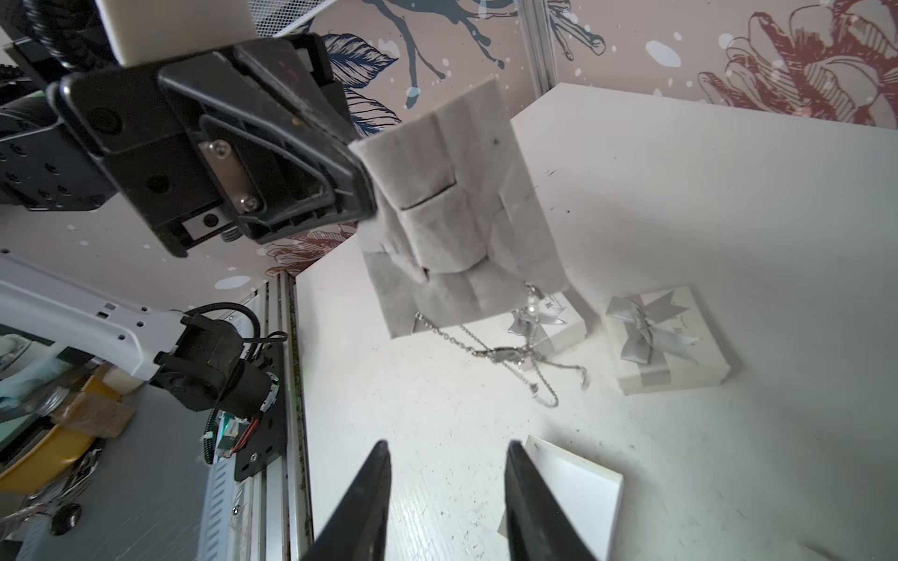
How far away from the viewer does the foam insert at pixel (452, 219) sit? (in m) -> 0.09 m
I'm curious how wide the foam insert at pixel (452, 219) is. (in m) -> 0.06 m
Report the depth value at the silver bow at pixel (665, 340). (in m) -> 0.25 m
